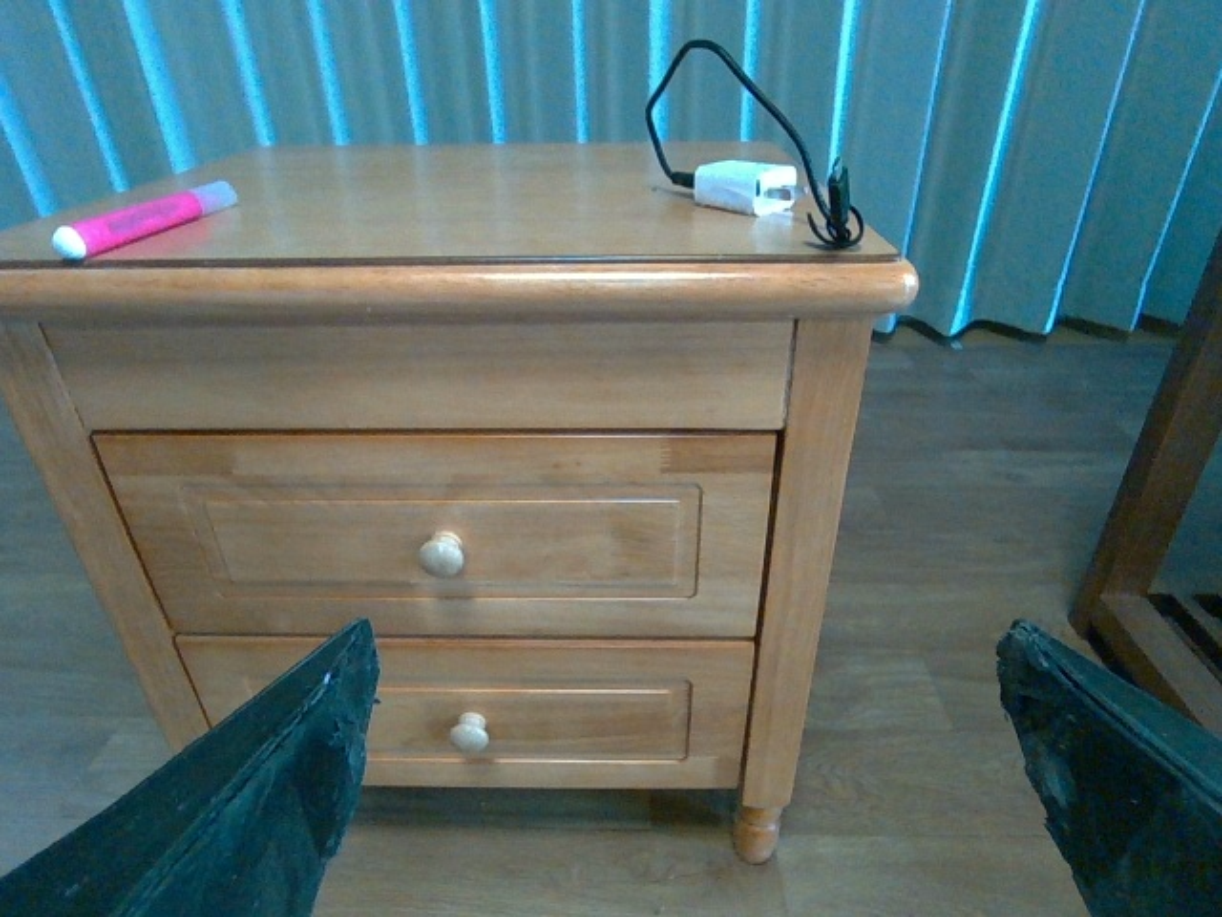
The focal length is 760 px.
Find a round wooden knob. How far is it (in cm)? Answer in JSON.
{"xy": [442, 554], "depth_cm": 42.3}
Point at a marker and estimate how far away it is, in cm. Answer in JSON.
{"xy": [144, 218], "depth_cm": 39.3}
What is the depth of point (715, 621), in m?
0.47
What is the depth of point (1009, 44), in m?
1.21
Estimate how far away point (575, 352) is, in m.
0.37
